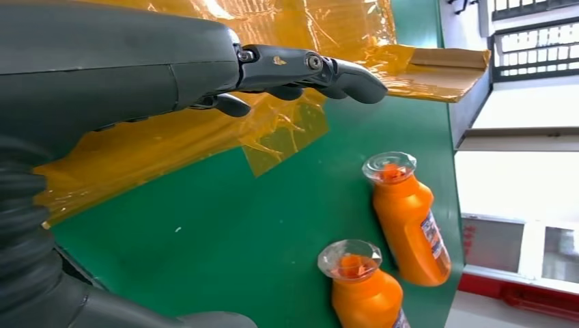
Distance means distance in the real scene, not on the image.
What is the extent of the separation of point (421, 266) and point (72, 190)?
1.049 ft

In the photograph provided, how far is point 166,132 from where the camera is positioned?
0.145 m

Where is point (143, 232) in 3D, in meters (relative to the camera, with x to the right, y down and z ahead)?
(-0.071, 0.034, 0.141)

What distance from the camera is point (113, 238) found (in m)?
0.132

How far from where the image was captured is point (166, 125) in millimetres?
145

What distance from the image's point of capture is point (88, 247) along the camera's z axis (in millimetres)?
125

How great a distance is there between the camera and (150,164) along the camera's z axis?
140 mm

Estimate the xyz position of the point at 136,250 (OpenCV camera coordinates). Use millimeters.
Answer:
(-73, 42, 139)

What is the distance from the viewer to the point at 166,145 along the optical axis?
14.5 centimetres

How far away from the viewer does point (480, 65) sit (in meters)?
0.336

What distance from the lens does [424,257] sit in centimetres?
31.3

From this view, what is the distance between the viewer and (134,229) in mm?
138

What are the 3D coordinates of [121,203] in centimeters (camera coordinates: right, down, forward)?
(-7.7, 1.9, 13.4)
